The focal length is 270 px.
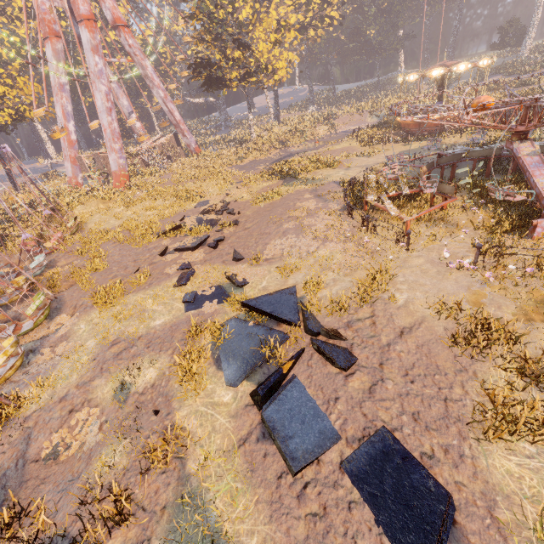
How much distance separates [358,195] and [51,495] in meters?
14.8

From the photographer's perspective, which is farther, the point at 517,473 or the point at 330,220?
the point at 330,220

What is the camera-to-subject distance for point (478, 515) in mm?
3898

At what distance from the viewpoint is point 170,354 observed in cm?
774

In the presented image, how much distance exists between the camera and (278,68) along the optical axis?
113ft

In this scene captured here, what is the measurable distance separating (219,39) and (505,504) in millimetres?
44245

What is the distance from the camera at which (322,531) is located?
13.3 feet

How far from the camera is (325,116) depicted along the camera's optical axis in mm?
45250

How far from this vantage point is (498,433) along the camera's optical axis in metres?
4.71

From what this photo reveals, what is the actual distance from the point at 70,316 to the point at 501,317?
44.0 ft

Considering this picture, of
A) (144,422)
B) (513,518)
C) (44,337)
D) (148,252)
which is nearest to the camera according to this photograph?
(513,518)

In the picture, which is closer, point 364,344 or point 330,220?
point 364,344

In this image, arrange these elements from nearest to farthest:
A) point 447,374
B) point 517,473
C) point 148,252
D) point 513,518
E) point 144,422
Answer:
point 513,518 → point 517,473 → point 447,374 → point 144,422 → point 148,252

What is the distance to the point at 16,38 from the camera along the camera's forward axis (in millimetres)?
44562

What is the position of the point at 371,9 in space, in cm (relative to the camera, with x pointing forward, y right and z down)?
(5491, 2016, -5293)

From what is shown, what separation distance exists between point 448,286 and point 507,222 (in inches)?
146

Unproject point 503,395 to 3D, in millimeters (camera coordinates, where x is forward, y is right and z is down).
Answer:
(5062, 4311, 2302)

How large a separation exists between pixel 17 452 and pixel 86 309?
210 inches

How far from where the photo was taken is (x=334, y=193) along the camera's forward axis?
15.9 metres

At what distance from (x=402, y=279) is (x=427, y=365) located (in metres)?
2.89

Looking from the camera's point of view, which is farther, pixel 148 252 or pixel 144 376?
pixel 148 252

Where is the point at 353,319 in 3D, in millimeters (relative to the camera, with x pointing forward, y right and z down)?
(7430, 2217, 1289)

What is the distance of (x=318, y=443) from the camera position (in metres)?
5.04
